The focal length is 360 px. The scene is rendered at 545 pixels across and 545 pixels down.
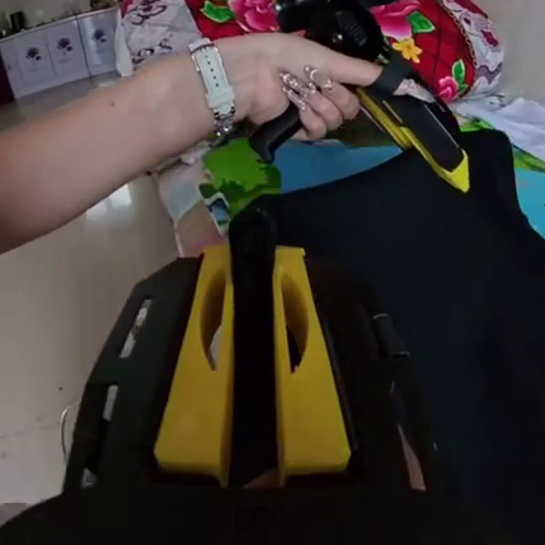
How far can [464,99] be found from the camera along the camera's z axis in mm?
1007

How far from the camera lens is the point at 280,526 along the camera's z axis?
4.7cm

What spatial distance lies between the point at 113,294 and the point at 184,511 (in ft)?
5.170

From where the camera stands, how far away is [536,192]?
2.106 feet

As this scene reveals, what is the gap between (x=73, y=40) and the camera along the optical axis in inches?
149.68

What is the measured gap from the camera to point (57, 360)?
122.6 cm

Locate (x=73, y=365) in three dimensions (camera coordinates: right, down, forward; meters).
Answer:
(-0.753, 0.363, 1.211)

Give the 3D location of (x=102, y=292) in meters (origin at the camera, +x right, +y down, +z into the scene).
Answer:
(-0.754, 0.098, 1.476)

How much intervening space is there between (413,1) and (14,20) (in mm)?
5579

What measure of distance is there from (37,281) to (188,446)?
6.073ft

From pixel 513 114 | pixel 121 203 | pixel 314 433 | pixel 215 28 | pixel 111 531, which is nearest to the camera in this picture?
pixel 111 531

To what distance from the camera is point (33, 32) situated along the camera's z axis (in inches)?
137.58

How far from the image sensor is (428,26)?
2.973 ft

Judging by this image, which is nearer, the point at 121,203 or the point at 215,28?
the point at 215,28

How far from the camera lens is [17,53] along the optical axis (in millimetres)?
3580

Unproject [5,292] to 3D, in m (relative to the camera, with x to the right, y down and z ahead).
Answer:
(-1.322, 0.121, 1.480)

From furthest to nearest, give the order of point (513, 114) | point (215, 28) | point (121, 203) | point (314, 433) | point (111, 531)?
1. point (121, 203)
2. point (513, 114)
3. point (215, 28)
4. point (314, 433)
5. point (111, 531)

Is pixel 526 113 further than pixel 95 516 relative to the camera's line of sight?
Yes

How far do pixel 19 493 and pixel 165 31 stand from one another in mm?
1464

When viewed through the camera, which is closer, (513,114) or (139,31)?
(139,31)

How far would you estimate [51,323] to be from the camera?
135.4 centimetres

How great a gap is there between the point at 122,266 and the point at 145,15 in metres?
1.109

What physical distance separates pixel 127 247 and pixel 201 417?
177.1cm
